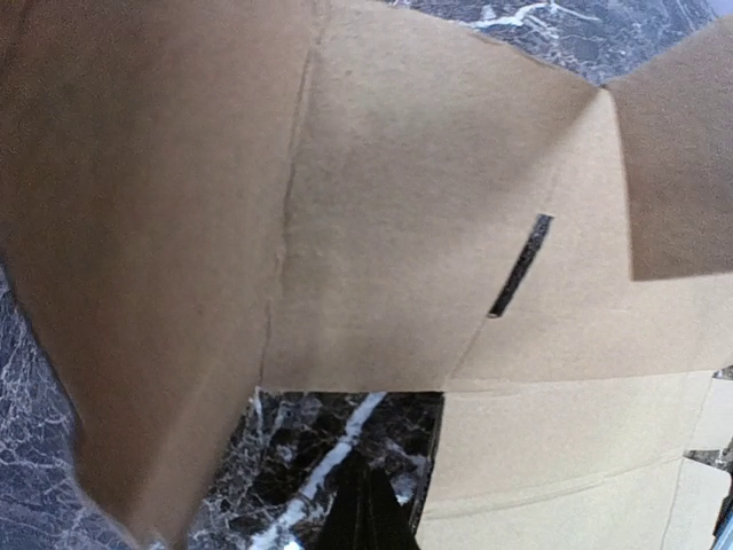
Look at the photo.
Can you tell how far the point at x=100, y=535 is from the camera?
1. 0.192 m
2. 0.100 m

2

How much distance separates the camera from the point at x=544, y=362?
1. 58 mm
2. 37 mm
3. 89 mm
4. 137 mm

4

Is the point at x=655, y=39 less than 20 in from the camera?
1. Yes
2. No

1

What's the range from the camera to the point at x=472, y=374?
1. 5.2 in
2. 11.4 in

1

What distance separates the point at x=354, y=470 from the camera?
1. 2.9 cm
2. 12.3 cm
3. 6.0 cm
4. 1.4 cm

2

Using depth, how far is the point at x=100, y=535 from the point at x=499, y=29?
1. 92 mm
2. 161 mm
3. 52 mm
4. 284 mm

4

